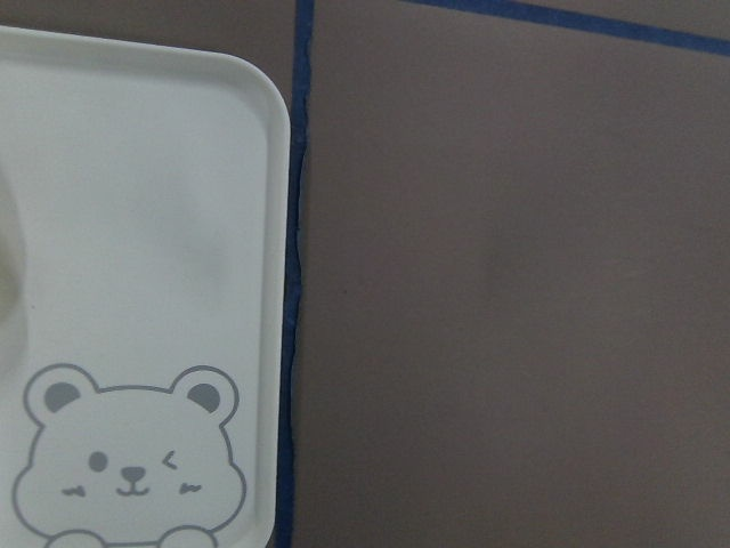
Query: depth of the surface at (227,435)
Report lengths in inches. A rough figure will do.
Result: 11 inches
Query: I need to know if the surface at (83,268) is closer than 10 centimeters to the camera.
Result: No
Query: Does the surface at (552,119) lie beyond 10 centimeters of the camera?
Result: Yes
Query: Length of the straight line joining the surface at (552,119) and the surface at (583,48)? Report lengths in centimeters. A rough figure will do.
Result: 5 centimeters
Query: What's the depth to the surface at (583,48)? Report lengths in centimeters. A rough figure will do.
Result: 31 centimeters
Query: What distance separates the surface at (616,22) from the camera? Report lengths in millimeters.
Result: 311 millimeters
